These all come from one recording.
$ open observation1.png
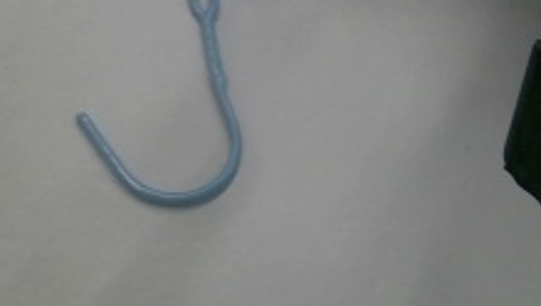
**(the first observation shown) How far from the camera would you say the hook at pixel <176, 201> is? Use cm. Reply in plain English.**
Maybe 18.6 centimeters.

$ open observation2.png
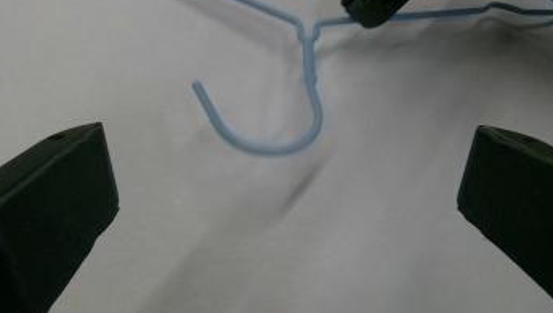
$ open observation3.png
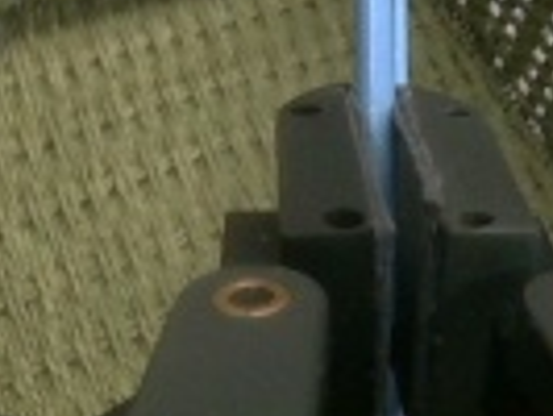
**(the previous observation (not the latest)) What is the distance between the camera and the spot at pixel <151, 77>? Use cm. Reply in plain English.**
19.0 centimeters or so.

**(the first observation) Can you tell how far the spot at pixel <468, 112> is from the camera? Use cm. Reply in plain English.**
23.7 centimeters from the camera.

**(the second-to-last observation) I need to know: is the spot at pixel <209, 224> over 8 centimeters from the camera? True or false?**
true

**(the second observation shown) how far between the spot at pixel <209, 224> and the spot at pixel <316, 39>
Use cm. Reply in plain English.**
It comes to 13.6 centimeters.

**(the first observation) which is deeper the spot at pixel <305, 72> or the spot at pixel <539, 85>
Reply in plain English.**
That's the spot at pixel <305, 72>.

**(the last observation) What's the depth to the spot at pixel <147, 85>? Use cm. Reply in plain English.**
It's 32.6 centimeters away.

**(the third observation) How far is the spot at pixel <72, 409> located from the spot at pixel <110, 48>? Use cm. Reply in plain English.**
About 13.6 centimeters apart.

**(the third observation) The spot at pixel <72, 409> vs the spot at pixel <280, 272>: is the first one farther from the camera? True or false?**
true

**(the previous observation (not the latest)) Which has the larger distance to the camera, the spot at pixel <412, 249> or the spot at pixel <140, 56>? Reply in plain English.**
The spot at pixel <140, 56> is further.

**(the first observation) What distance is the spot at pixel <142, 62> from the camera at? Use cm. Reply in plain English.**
It's about 20.9 centimeters away.

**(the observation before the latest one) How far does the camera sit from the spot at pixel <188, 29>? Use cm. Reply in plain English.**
Estimated at 21.1 centimeters.

